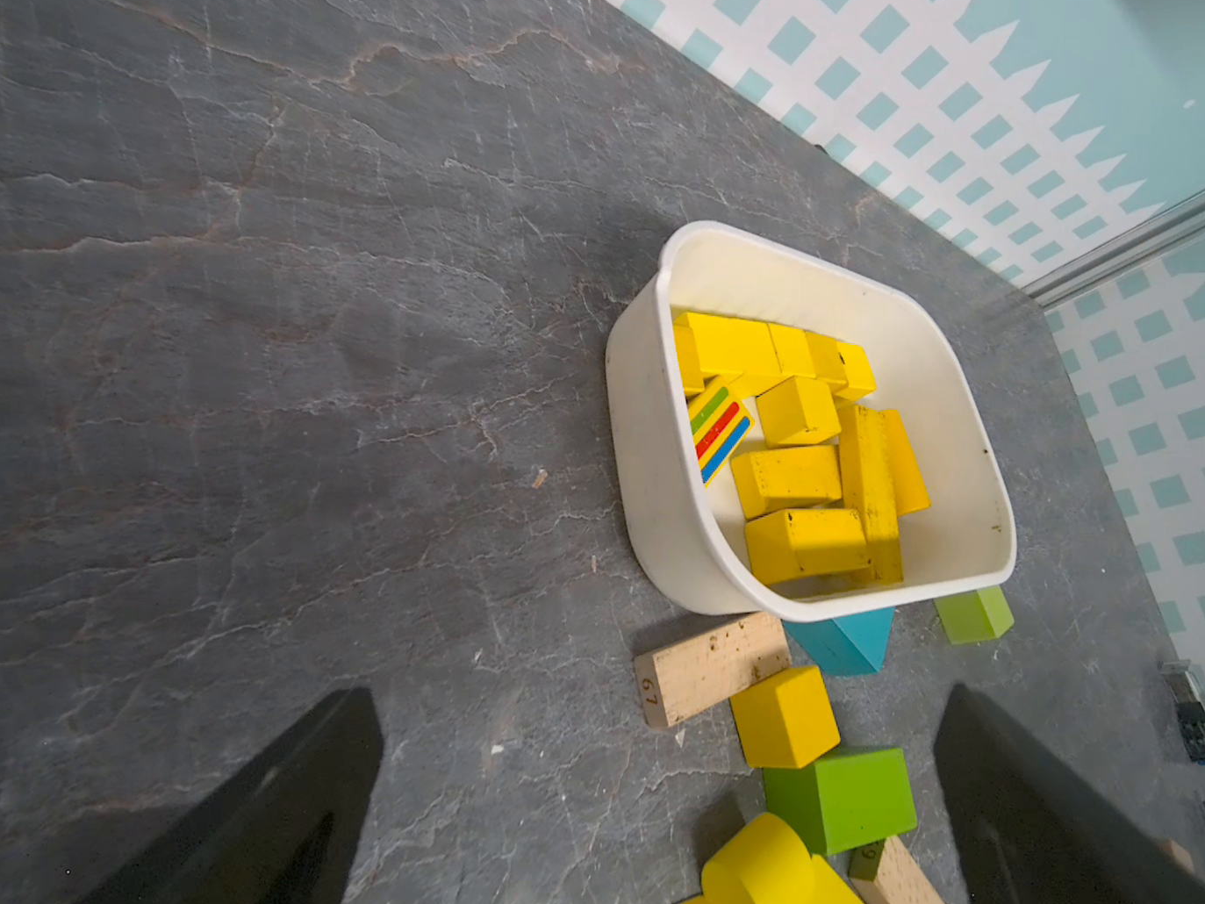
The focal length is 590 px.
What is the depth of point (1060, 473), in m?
0.590
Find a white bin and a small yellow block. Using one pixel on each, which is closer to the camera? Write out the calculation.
White bin: pixel (728, 270), depth ≈ 29.4 cm
Small yellow block: pixel (781, 713), depth ≈ 23.3 cm
Compare the depths: 23.3 < 29.4
Answer: small yellow block
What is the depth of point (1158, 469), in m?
0.680
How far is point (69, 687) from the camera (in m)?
0.141
